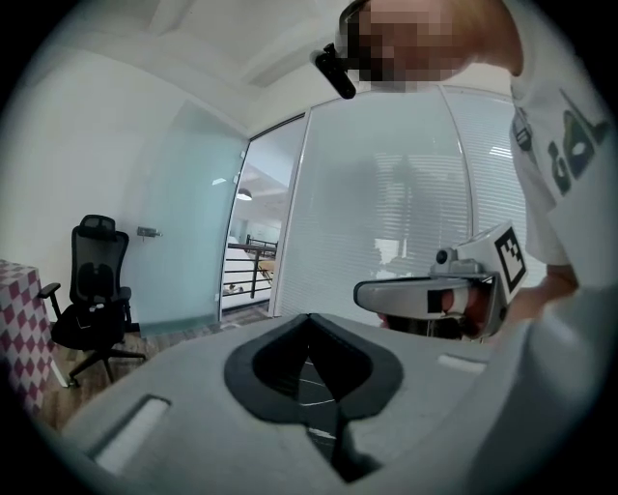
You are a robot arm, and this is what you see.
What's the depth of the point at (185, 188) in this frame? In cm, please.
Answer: 112.7
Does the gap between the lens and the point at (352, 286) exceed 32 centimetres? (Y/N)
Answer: Y.
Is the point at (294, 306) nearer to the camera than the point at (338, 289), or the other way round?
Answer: point at (338, 289)
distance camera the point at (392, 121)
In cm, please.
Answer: 71.2
